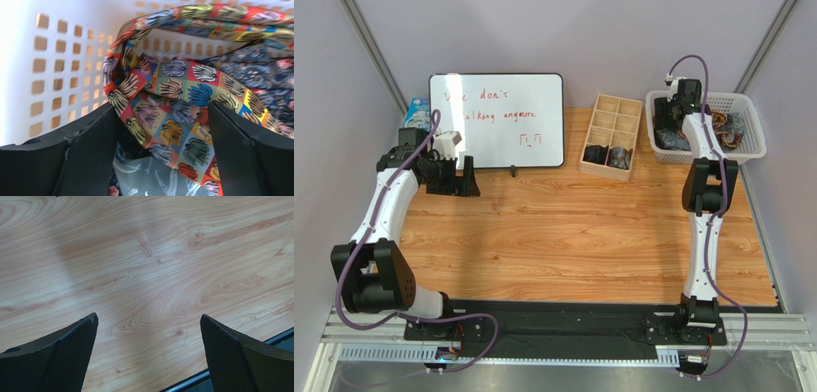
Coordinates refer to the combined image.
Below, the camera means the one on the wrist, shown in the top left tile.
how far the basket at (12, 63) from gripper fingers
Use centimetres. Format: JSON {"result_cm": 9.4}
